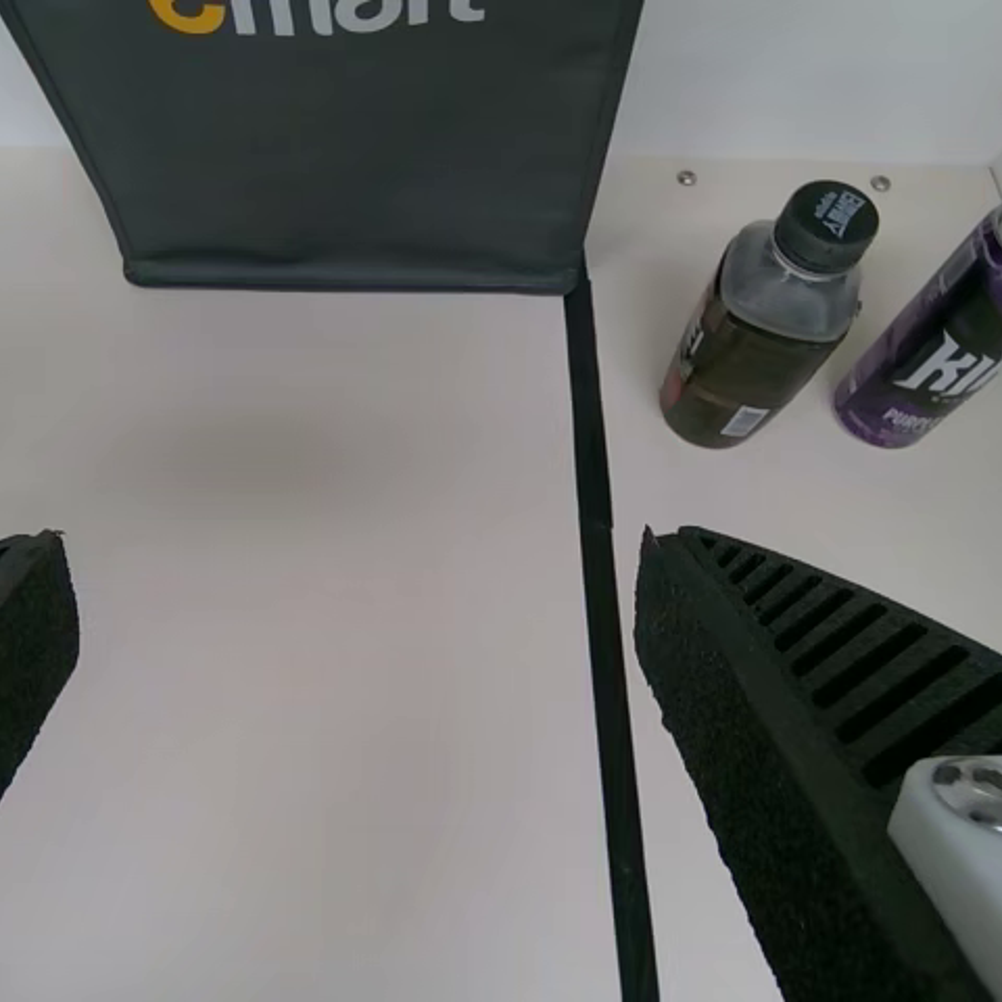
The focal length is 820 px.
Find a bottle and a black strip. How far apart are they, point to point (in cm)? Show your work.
Bottle: pixel (777, 307), depth ≈ 38.2 cm
Black strip: pixel (633, 929), depth ≈ 38.5 cm
Offset in the image plane ≈ 30.1 cm
Depth offset = 38.5 - 38.2 = 0.3 cm
Straight-line distance = √(offset in the image plane² + depth offset²) = √(30.1² + 0.3²) = 30.1 cm
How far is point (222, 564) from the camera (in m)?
0.461
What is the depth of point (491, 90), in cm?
41.1
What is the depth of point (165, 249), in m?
0.521
